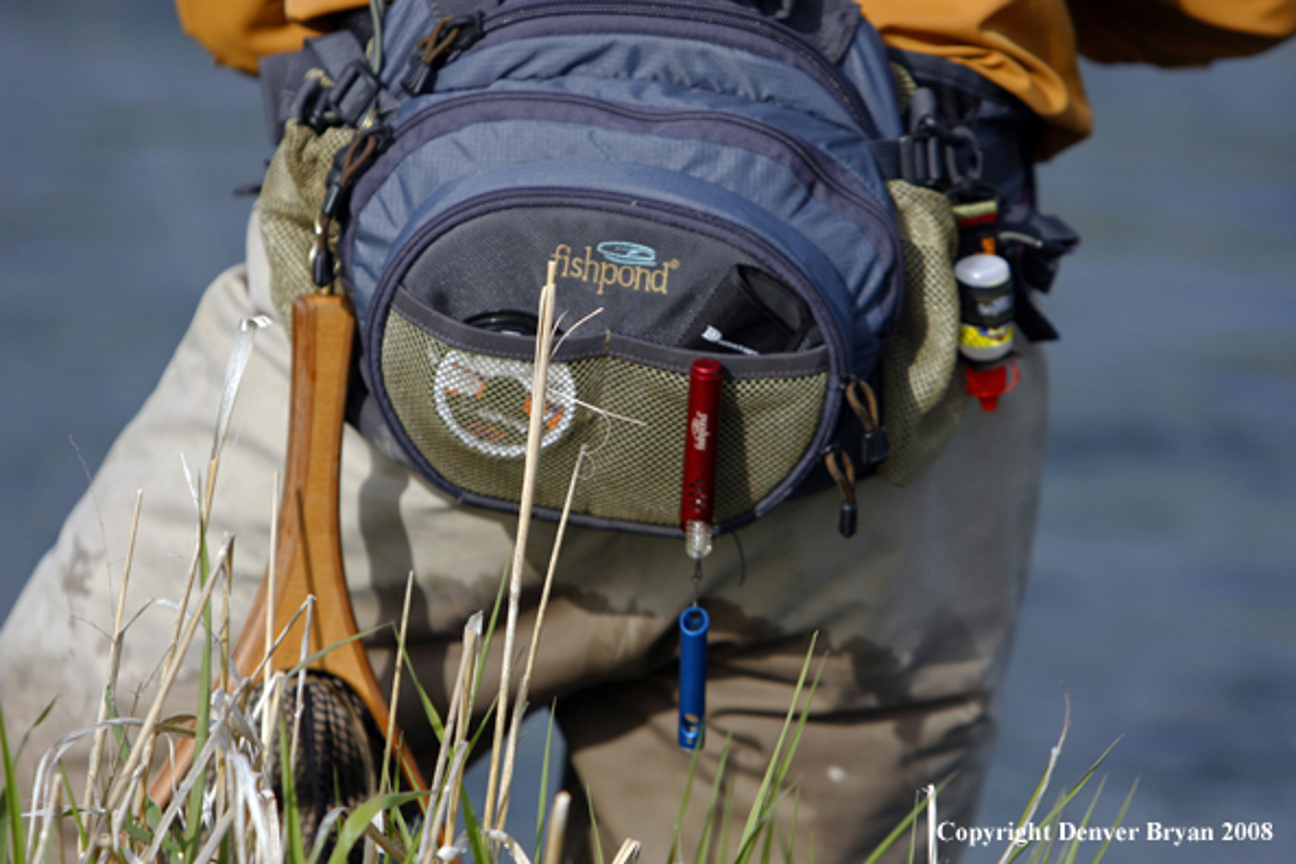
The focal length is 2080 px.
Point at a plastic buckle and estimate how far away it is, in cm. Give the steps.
Location: (939, 153)
Opposite edges: (900, 149), (982, 160)
Apparent span = sqrt((982 - 900)^2 + (160 - 149)^2) = 83 px
Actual span ≈ 3.5 cm
Depth = focal length * actual span / apparent span = 2080 * 3.5 / 83 = 87.7 cm
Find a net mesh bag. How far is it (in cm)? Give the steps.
Location: (328, 751)
Opposite edges: (324, 858), (330, 675)
Apparent span = sqrt((330 - 324)^2 + (858 - 675)^2) = 183 px
Actual span ≈ 7.6 cm
Depth = focal length * actual span / apparent span = 2080 * 7.6 / 183 = 86.4 cm
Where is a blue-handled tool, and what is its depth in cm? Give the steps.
Location: (692, 675)
Opposite edges: (690, 749), (694, 607)
Apparent span = sqrt((694 - 690)^2 + (749 - 607)^2) = 142 px
Actual span ≈ 5.9 cm
Depth = focal length * actual span / apparent span = 2080 * 5.9 / 142 = 86.4 cm
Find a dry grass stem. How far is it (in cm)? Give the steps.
Location: (522, 529)
Opposite edges: (487, 825), (553, 262)
Apparent span = sqrt((553 - 487)^2 + (825 - 262)^2) = 567 px
Actual span ≈ 19.3 cm
Depth = focal length * actual span / apparent span = 2080 * 19.3 / 567 = 70.8 cm
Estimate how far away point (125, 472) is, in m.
0.97
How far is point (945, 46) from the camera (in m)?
0.90
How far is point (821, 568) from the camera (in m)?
0.93
